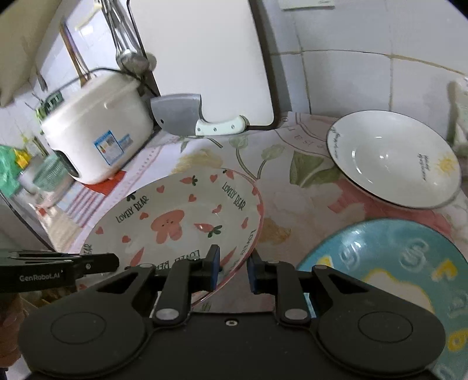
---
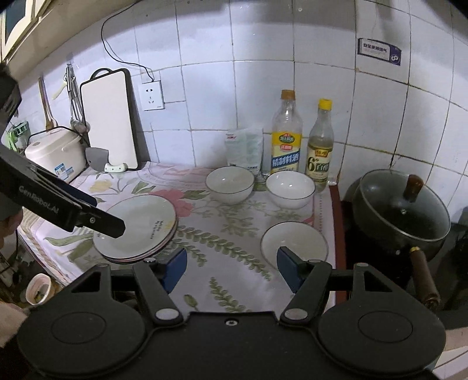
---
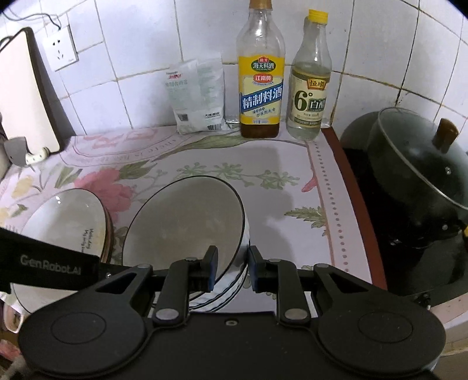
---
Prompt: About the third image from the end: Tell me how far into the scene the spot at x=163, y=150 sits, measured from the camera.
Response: 17.0 inches.

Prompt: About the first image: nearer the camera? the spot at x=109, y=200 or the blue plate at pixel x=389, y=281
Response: The blue plate at pixel x=389, y=281.

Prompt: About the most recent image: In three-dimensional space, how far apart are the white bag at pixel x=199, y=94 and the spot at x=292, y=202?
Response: 9.8 inches.

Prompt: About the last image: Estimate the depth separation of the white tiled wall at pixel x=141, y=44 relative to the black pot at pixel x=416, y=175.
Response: 3.9 inches.

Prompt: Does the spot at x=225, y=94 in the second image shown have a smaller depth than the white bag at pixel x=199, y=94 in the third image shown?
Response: No.

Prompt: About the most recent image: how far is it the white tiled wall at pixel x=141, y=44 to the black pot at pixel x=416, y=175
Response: 19.5 inches.

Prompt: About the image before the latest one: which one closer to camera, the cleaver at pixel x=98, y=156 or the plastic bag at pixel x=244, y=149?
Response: The plastic bag.

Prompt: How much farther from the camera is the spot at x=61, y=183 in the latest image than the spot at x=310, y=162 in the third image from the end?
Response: 2.9 inches.

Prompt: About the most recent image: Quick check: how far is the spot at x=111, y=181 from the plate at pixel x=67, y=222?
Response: 4.5 inches.

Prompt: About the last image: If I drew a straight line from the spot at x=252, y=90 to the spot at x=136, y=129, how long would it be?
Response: 11.3 inches.

